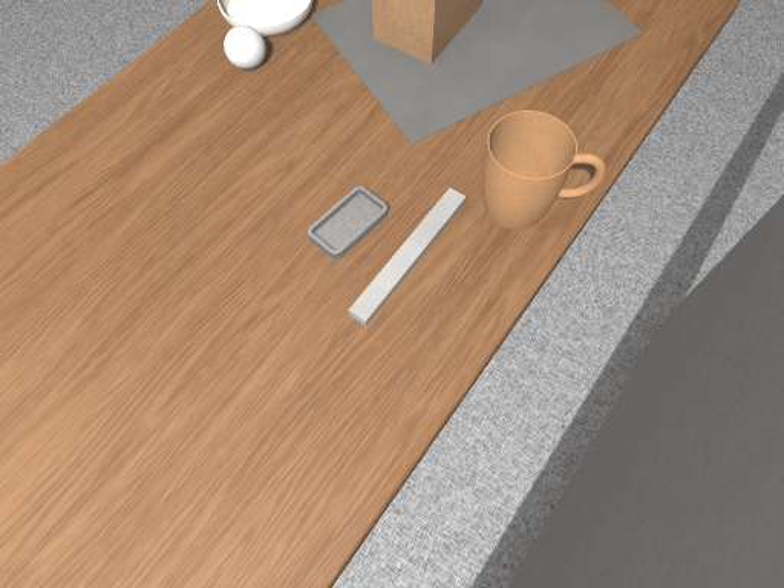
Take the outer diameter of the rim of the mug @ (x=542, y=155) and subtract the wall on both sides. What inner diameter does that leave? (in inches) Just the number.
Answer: 3.1
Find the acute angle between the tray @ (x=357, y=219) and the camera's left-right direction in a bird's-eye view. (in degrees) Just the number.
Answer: 47
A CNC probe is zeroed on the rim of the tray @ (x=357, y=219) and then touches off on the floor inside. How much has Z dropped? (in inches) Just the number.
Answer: 0.3
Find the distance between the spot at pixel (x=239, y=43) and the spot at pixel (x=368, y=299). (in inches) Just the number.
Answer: 13.7
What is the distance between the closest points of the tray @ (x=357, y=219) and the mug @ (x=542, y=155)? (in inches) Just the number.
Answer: 3.9
